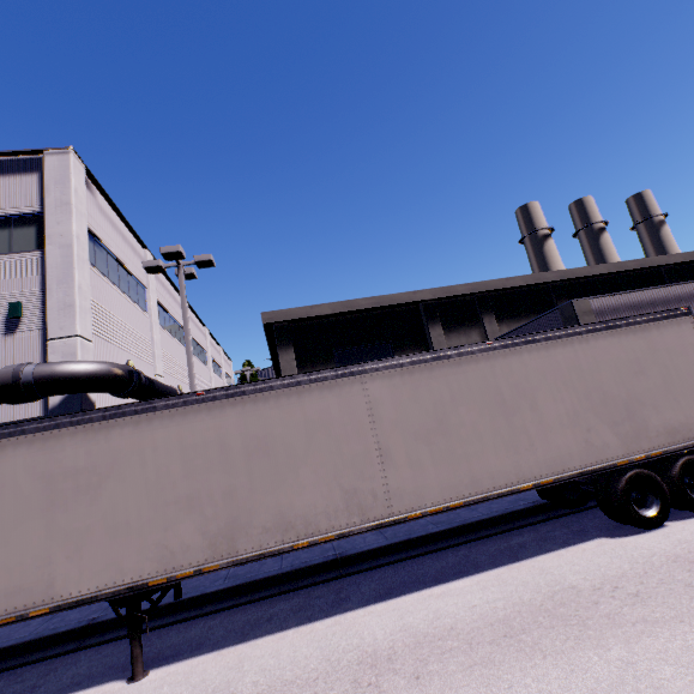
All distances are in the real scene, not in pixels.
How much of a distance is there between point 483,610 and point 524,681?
158 cm

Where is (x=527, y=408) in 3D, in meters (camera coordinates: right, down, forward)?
(3.50, 1.18, 7.43)

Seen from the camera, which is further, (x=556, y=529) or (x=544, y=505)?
(x=544, y=505)

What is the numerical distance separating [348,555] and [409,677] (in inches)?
161

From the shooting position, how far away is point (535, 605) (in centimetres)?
555

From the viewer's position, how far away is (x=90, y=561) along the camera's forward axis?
5.88 m

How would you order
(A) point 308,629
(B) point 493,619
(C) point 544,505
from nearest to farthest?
(B) point 493,619, (A) point 308,629, (C) point 544,505

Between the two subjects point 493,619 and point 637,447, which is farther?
point 637,447

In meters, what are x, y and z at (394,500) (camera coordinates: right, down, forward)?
(0.83, 2.65, 6.70)

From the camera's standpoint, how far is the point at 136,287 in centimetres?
2026

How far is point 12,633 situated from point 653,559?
40.0 feet

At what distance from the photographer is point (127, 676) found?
5.94 metres

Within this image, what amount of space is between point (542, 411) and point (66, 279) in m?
15.2

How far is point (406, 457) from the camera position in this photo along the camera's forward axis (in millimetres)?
6898

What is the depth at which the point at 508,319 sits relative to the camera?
26.9 meters

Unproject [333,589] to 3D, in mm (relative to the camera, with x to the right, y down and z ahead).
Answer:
(-257, 4729, 7605)

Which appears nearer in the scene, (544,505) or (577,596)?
(577,596)

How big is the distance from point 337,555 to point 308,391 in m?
4.29

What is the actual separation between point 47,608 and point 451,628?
579cm

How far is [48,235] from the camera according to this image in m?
13.6

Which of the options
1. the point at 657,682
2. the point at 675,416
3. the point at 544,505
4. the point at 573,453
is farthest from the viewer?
the point at 544,505

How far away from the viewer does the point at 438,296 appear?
2572 centimetres

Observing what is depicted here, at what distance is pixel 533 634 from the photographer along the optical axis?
491 cm
